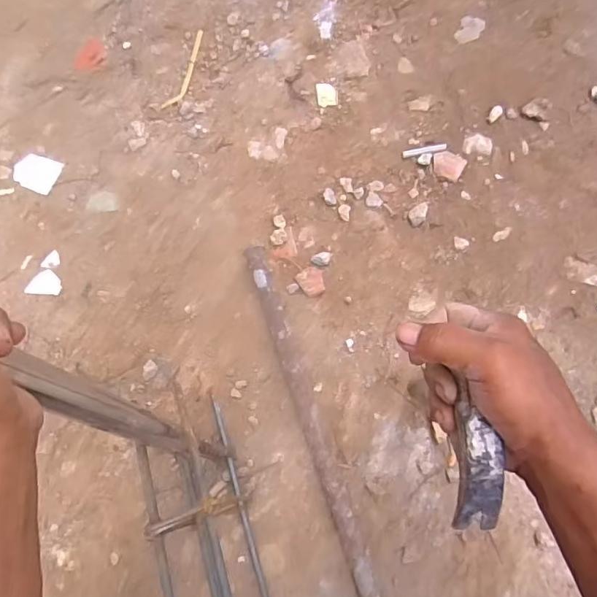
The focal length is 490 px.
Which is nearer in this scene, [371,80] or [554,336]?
[554,336]

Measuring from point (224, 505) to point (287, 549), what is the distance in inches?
3.20

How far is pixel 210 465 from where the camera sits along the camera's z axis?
0.55 metres

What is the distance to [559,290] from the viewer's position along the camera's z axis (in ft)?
1.98

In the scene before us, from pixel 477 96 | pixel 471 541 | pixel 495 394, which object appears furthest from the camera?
pixel 477 96

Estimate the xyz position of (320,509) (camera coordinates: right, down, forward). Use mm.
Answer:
(24, 227, 534)

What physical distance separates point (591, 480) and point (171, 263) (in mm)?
505

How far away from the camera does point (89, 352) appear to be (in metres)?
0.60

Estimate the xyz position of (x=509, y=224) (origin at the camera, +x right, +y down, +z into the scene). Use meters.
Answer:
(0.274, -0.096, 0.631)

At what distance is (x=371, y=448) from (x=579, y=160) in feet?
1.59

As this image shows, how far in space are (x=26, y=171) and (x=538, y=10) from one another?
789 mm

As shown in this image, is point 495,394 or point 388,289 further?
point 388,289

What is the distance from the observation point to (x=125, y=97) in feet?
2.30

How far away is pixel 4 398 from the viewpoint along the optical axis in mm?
215

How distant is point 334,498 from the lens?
51.8 cm

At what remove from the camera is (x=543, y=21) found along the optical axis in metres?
0.73

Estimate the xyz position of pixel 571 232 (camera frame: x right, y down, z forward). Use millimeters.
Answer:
(356, -86, 631)

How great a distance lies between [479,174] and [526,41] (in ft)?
0.83

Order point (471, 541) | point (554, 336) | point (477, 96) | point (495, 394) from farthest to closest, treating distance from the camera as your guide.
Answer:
point (477, 96) > point (554, 336) > point (471, 541) > point (495, 394)

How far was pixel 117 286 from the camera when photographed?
2.037 feet

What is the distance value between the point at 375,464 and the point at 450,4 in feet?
2.25

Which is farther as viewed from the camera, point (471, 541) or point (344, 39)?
point (344, 39)

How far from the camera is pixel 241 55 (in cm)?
73.0
